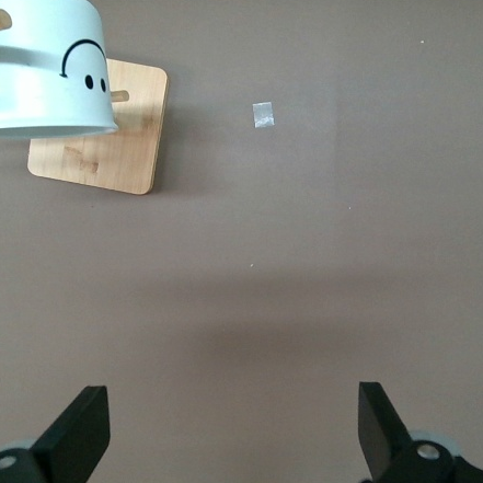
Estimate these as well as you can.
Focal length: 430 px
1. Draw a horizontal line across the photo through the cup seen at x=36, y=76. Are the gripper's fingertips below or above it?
Below.
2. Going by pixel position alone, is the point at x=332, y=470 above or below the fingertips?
Below.
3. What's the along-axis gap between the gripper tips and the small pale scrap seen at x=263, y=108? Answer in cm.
38.9 cm.
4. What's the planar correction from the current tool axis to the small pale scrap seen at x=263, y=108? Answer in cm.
Right: 1.0 cm; up: 18.6 cm.
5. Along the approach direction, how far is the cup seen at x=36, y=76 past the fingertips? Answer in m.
0.109 m.
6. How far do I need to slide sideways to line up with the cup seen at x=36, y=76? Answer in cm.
Left: 13.0 cm.
